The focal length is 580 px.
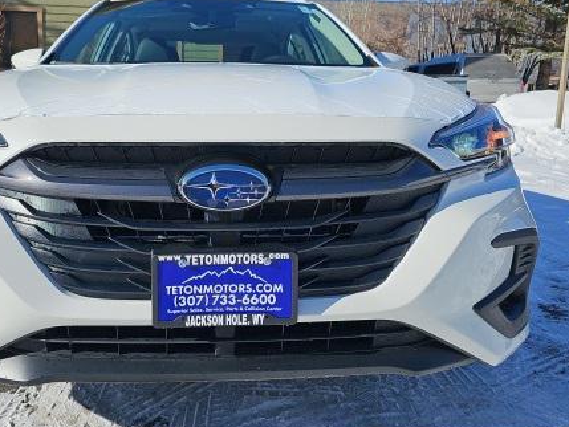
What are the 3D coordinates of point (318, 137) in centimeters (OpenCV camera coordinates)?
(9, -20, 150)

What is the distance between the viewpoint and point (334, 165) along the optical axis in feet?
5.08

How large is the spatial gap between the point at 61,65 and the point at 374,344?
1.63 meters

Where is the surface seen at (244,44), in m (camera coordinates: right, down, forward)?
(-0.20, -0.84, 2.83)

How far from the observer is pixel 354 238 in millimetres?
1558

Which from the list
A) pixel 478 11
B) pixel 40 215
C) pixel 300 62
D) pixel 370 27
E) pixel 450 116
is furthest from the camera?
pixel 370 27

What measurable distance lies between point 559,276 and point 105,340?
260cm

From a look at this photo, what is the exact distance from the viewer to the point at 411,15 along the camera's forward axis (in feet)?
89.8

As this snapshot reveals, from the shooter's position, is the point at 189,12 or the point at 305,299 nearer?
the point at 305,299

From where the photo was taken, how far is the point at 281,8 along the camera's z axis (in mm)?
3173

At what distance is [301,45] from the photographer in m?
2.91

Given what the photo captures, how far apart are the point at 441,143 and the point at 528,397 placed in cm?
100

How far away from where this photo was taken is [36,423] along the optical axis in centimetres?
179

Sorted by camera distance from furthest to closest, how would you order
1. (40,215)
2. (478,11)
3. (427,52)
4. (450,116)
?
(427,52) > (478,11) > (450,116) > (40,215)

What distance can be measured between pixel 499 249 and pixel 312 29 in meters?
1.77

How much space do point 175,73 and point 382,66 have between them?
105 cm

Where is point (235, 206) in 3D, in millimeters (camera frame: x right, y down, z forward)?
(-126, -19, 1462)

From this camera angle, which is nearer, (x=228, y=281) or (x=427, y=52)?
(x=228, y=281)

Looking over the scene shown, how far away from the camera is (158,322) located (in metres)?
1.45

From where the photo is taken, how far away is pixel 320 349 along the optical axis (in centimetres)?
161

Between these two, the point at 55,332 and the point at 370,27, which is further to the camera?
the point at 370,27

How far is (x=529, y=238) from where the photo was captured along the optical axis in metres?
1.77

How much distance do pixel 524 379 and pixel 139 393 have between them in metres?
1.36
